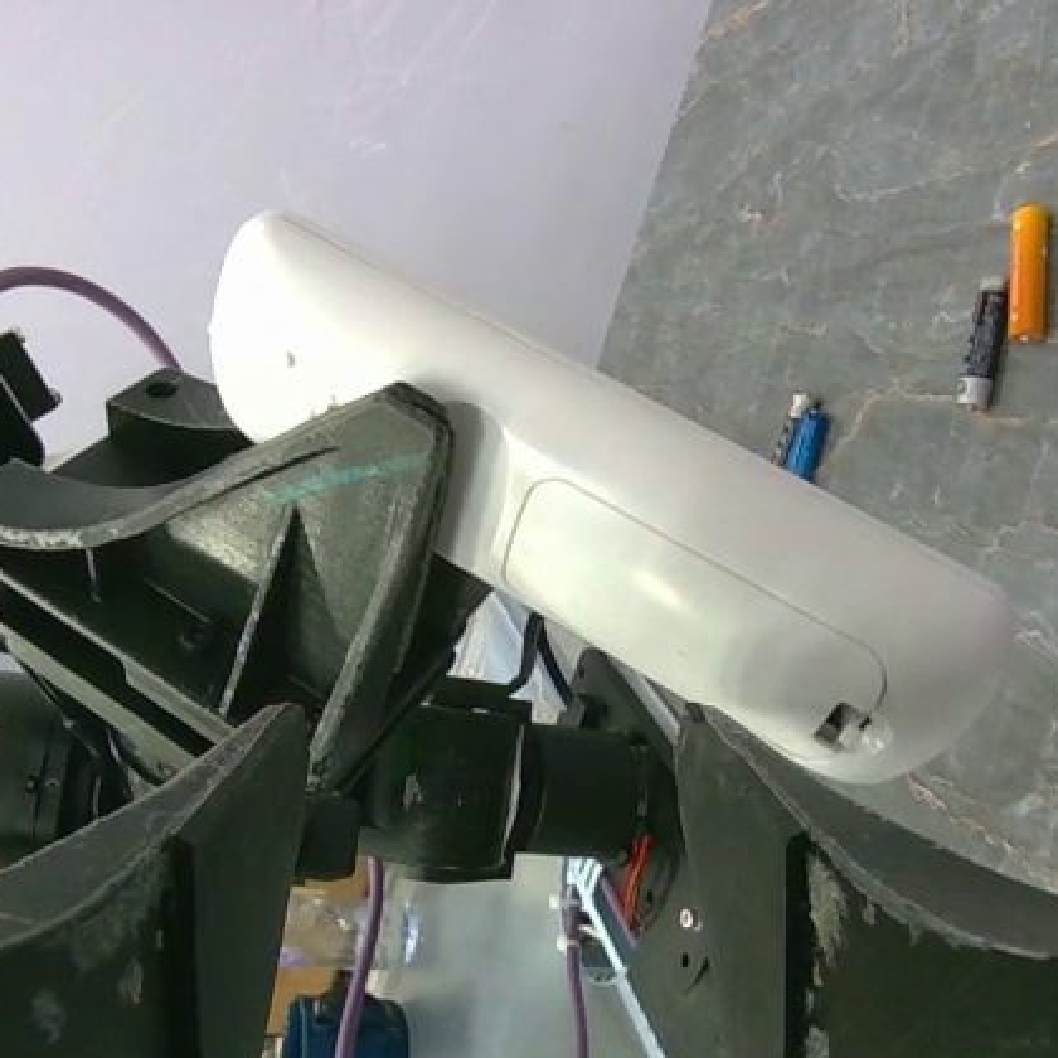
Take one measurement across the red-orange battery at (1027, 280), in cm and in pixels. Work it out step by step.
Real span ~ 4.4 cm
Edges: (1026, 341), (1030, 205)
Apparent span = sqrt((1030 - 1026)**2 + (341 - 205)**2) = 136 px
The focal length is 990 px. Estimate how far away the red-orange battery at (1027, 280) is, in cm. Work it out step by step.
Distance = focal length * real span / apparent span = 990 * 4.4 / 136 = 32.0 cm
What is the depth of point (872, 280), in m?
0.39
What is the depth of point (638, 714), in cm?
49.6
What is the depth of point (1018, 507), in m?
0.30
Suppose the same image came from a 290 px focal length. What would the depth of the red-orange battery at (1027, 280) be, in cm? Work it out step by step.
Distance = focal length * real span / apparent span = 290 * 4.4 / 136 = 9.4 cm
